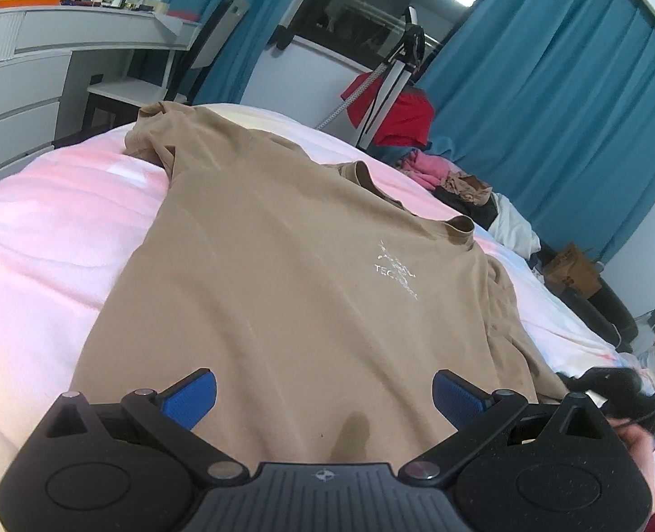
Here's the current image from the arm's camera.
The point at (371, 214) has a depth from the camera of 408 millimetres.
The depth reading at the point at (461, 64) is 1347 millimetres.
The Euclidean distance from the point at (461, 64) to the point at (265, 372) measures 1716 millimetres.
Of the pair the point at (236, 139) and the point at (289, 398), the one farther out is the point at (236, 139).
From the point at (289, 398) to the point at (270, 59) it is 1825 millimetres.
